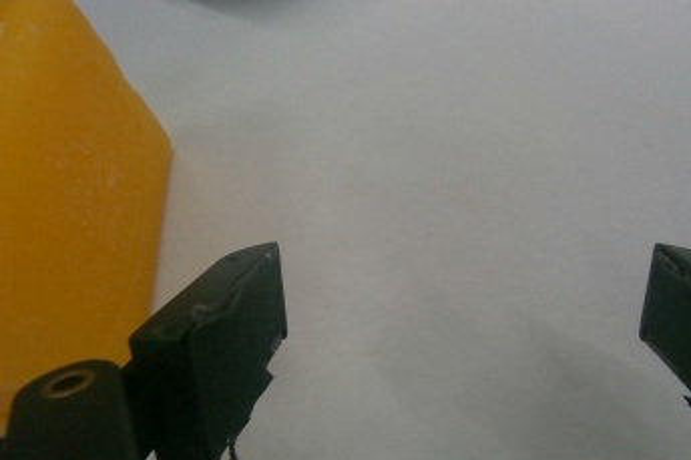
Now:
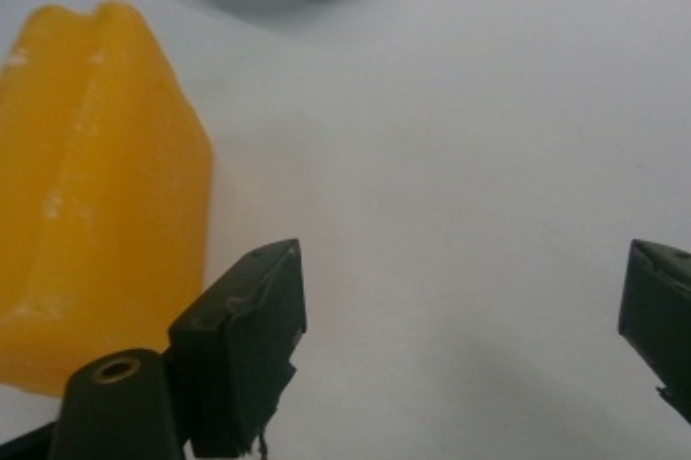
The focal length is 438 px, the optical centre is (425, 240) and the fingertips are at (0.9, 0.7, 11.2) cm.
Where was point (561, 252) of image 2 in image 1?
[562, 244]
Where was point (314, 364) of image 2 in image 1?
[292, 371]
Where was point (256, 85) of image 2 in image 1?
[221, 74]
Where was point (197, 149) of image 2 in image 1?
[146, 142]
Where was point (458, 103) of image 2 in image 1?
[445, 86]
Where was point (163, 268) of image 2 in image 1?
[87, 272]
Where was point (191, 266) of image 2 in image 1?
[136, 272]
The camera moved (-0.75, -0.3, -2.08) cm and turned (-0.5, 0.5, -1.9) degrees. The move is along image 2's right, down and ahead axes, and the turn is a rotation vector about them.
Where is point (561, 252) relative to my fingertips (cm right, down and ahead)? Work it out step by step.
In image 1: (562, 244)
Lens distortion: small
Corrected for the turn = (562, 244) rotated by (0.5, -0.5, 1.9) degrees = (558, 245)
Shift in y = 245 - 252 = -7 px, too small to triangulate
Depth ≈ 17.0 cm
Right of the camera = (x - centre x) * depth / focal length = (561 - 425) * 17.0 / 438 = 5.3 cm
Down from the camera = (y - centre y) * depth / focal length = (252 - 240) * 17.0 / 438 = 0.5 cm
From the fingertips = (right, down, depth) - fingertips = (5.3, 0.5, 17.0) - (0.9, 0.7, 11.2) = (4.4, -0.2, 5.8) cm
Between the fingers? no
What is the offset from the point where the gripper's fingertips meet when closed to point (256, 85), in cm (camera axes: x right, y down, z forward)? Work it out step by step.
In image 1: (221, 74)
Lens distortion: small
Corrected for the turn = (221, 74) rotated by (0.5, -0.5, 1.9) degrees = (221, 62)
Shift in x = 221 - 256 = -35 px
Pixels from centre = 221 - 425 = -204 px
Depth = (focal length * move right - pixels from centre * move ahead) / shift = (438 * (-0.75) - (-204) * (-2.08)) / (-35) = (-328.5 - 424.32) / (-35) = -752.82 / (-35) = 21.5 cm
Right of the camera = (x - centre x) * depth / focal length = (256 - 425) * 21.5 / 438 = -8.3 cm
Down from the camera = (y - centre y) * depth / focal length = (85 - 240) * 21.5 / 438 = -7.6 cm
From the fingertips = (right, down, depth) - fingertips = (-8.3, -7.6, 21.5) - (0.9, 0.7, 11.2) = (-9.2, -8.3, 10.3) cm
Between the fingers? no
